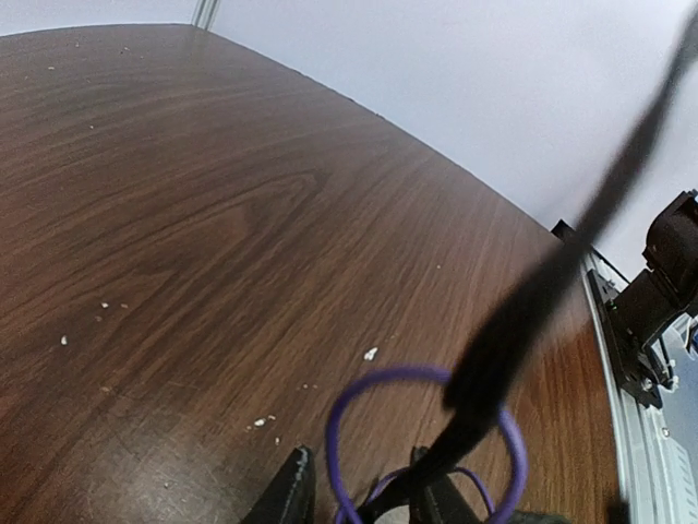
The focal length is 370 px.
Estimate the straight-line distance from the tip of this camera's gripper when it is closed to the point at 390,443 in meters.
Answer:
0.04

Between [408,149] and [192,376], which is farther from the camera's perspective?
[408,149]

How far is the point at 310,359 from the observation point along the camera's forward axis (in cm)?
14.4

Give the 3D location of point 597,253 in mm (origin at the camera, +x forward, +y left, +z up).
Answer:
(496, -376, 30)

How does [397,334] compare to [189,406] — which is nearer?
[189,406]

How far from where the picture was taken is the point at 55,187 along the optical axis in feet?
0.46

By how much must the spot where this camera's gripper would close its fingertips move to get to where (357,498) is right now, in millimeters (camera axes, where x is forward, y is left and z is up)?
(15, 2, -23)

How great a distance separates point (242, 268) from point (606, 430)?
0.25 metres

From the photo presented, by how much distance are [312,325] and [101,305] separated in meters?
0.09

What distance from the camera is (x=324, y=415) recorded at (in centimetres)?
12.8

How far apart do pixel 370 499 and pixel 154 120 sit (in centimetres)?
26.4

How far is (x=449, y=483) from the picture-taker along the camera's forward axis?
7.2 centimetres

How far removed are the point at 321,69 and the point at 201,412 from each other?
54.2 cm

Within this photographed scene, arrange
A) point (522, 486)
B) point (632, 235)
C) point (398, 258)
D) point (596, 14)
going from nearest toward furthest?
point (522, 486) → point (398, 258) → point (596, 14) → point (632, 235)

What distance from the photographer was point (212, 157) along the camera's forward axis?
0.22 metres

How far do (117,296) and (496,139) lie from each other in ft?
1.62

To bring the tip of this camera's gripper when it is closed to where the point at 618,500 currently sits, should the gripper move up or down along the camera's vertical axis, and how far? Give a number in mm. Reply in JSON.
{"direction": "down", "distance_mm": 82}

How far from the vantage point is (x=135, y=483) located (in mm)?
81

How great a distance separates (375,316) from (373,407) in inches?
2.02

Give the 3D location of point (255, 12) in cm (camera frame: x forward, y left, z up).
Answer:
(49.9, 17.4, 44.0)

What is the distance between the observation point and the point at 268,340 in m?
0.14

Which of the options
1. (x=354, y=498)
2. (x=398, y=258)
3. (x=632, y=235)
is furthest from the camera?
(x=632, y=235)

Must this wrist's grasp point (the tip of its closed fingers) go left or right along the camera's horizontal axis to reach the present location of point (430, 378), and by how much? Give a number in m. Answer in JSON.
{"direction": "right", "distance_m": 0.032}

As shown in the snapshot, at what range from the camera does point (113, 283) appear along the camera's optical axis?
124 mm

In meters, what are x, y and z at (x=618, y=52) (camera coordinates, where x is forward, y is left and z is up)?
(0.341, -0.344, 0.290)

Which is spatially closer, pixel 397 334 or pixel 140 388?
pixel 140 388

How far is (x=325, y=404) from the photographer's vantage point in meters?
0.13
